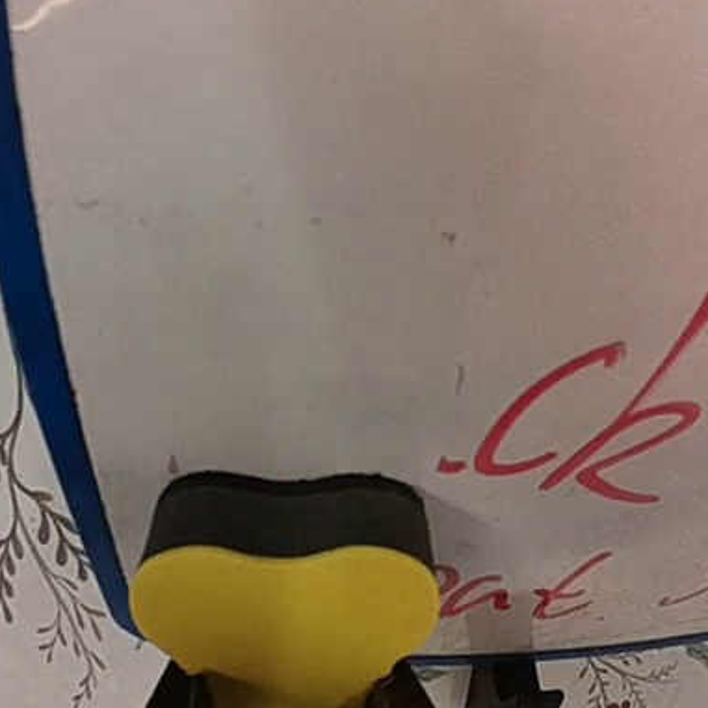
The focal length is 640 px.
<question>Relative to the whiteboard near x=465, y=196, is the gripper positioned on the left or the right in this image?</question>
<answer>left</answer>
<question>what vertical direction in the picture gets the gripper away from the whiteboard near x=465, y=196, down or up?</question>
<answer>down</answer>
